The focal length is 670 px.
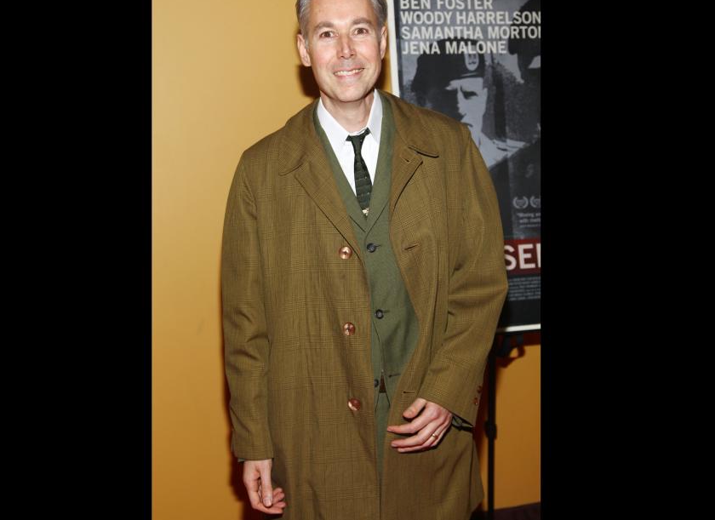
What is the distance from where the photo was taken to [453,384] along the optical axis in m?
1.50

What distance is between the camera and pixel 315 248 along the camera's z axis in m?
1.54

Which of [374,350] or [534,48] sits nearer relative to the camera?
[374,350]

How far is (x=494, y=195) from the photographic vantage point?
1611 millimetres

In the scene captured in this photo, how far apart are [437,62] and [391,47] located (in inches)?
7.1

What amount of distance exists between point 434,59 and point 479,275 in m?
1.21

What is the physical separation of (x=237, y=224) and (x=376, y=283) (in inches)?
14.5

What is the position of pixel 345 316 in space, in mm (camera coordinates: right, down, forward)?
(-28, 127, 1508)

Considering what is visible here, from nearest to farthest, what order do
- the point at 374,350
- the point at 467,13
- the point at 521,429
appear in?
the point at 374,350 < the point at 467,13 < the point at 521,429

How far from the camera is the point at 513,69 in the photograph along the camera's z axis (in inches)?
101

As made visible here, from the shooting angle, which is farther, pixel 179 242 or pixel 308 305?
pixel 179 242

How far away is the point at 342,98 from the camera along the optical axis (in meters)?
1.57

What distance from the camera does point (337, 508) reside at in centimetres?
153

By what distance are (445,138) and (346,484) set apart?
33.3 inches

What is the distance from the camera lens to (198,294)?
2543 mm

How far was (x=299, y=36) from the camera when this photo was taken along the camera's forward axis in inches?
65.8

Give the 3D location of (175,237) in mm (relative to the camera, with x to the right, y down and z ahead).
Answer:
(-687, -87, 2508)

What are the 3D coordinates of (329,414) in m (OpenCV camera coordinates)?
(-0.06, 0.36, 1.54)

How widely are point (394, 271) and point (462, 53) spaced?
130 centimetres

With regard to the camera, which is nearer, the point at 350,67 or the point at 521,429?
the point at 350,67

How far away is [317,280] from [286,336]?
150mm

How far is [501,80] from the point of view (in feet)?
8.35

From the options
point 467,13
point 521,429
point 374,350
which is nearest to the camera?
point 374,350
